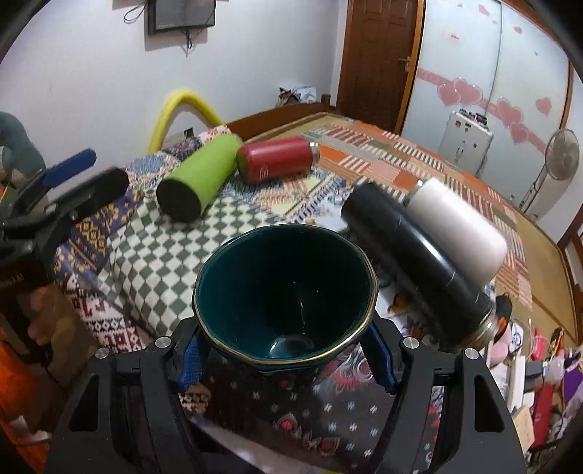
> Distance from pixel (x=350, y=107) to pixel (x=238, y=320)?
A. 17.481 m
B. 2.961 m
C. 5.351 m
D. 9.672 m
B
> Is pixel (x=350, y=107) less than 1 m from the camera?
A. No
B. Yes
A
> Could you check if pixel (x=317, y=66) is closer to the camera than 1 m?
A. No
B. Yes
A
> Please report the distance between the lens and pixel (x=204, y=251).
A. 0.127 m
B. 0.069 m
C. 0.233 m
C
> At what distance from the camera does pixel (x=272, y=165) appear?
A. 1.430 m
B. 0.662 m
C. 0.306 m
C
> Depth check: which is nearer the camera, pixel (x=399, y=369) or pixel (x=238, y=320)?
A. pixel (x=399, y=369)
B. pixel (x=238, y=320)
A
